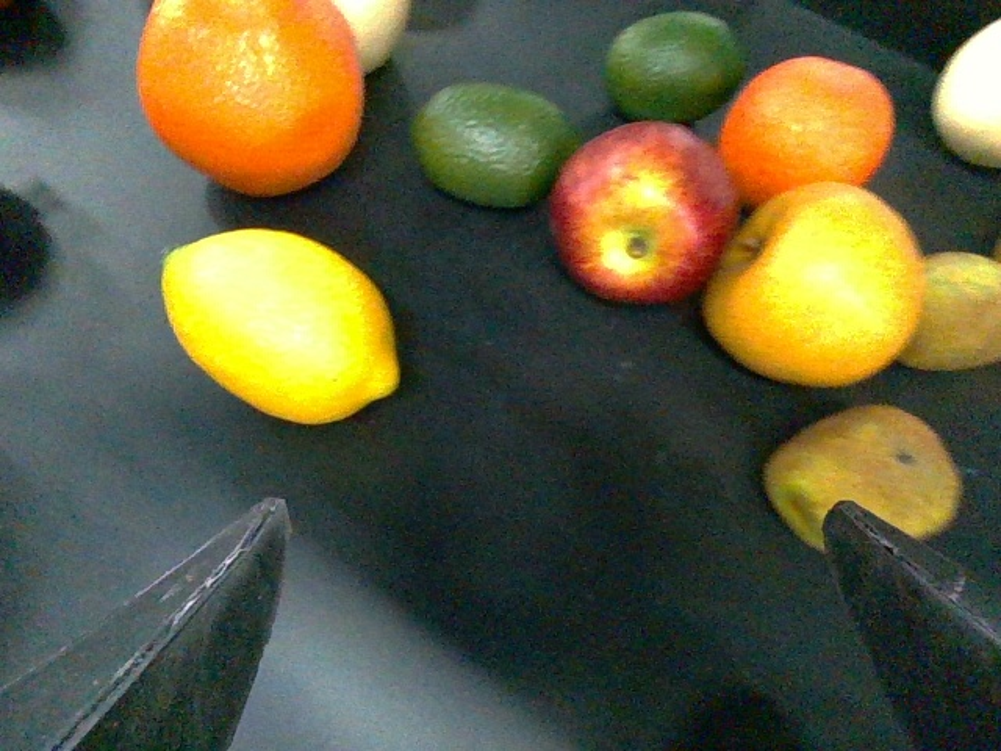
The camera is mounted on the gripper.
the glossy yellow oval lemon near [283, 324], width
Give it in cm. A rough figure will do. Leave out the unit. 7
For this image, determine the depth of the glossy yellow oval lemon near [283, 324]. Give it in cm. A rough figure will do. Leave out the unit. 20
